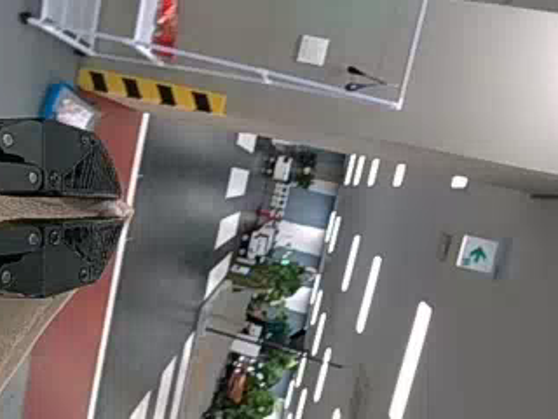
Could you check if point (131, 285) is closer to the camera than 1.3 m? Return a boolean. False
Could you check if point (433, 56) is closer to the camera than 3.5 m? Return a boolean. True
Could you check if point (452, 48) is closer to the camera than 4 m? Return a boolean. True
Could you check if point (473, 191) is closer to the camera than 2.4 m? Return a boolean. False
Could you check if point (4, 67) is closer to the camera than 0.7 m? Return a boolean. False
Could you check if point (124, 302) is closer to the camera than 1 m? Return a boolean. False
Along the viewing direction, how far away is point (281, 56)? About 1.78 m.
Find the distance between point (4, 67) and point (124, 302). About 2.28 m.
